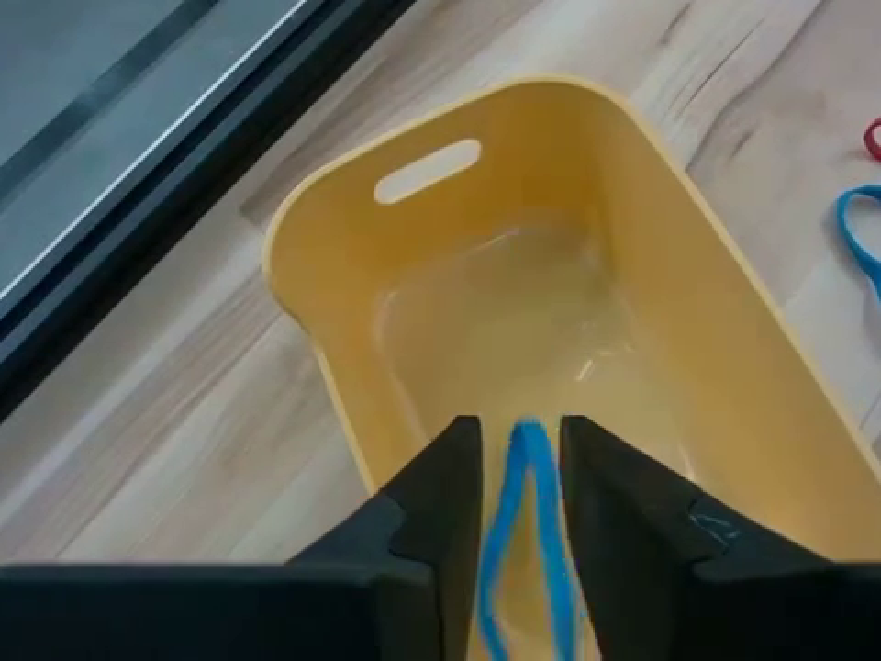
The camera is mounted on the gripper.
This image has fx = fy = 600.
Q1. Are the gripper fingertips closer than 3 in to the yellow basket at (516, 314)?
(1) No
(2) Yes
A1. (1)

